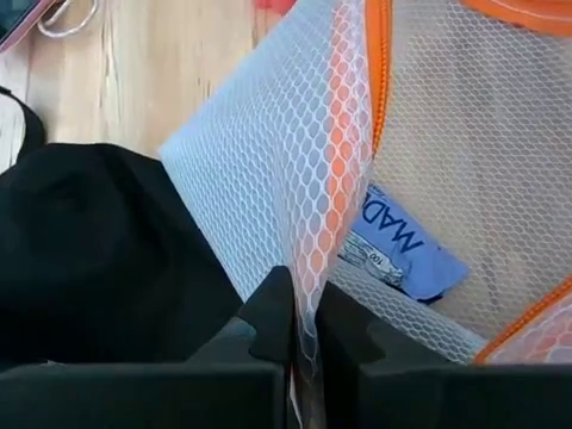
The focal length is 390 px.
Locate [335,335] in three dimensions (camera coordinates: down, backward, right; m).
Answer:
(0.021, -0.069, 0.009)

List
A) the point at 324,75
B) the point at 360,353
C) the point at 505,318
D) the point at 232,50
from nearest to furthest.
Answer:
the point at 360,353
the point at 324,75
the point at 505,318
the point at 232,50

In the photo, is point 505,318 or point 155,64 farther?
point 155,64

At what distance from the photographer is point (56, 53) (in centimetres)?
32.7

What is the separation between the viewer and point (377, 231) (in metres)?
0.210

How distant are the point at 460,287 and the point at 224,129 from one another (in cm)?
14.0

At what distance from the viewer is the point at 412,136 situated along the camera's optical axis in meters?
0.221

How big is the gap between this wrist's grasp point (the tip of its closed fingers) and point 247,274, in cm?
3.6

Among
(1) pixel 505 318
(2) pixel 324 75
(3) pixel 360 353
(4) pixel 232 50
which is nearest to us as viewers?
(3) pixel 360 353

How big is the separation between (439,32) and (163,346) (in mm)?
236

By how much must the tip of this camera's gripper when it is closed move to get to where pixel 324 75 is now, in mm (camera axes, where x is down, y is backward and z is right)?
(-63, -11, 9)

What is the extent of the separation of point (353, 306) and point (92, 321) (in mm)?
177

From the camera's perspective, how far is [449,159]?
0.700 ft

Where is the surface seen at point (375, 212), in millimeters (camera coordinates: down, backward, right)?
(-1, -213, 48)

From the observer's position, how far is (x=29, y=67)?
33.5 cm

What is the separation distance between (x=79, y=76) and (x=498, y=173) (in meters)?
0.317

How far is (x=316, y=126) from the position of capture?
0.113 m

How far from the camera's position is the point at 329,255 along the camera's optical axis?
0.094 meters

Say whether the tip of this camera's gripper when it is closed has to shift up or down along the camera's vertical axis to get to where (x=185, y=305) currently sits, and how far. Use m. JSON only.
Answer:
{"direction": "down", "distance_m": 0.030}

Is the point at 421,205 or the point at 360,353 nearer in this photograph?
the point at 360,353

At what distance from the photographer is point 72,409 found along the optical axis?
0.034 meters

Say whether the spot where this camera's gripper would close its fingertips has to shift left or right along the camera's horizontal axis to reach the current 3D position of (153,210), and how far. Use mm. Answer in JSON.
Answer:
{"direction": "left", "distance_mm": 75}

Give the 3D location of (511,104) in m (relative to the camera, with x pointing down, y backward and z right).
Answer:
(-0.058, -0.209, 0.118)

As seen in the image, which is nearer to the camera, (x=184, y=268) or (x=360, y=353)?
(x=360, y=353)

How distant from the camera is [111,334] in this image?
20.8 centimetres

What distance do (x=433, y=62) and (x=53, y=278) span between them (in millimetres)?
240

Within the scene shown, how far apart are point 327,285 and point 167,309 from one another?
0.470ft
